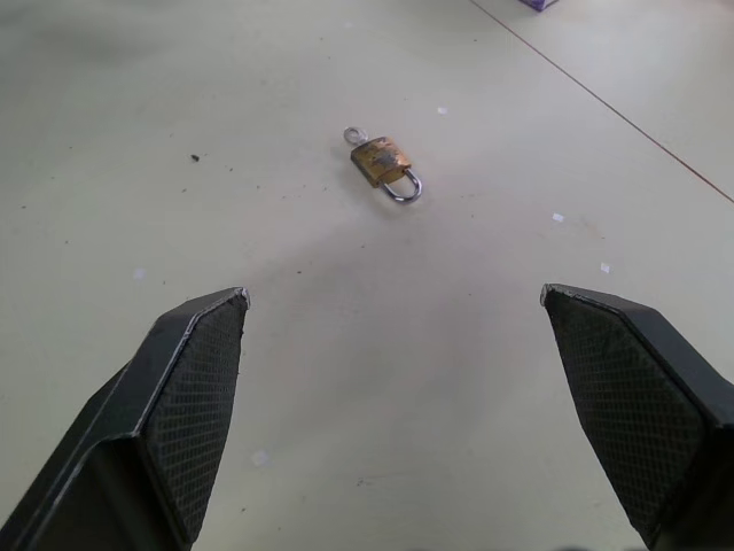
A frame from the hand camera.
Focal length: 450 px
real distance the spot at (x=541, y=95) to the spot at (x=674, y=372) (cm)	24.0
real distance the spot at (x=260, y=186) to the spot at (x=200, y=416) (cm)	15.9
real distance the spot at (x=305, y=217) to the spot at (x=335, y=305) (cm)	4.9
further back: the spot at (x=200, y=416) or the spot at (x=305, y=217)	spot at (x=305, y=217)
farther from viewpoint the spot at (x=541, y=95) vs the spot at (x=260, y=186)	spot at (x=541, y=95)
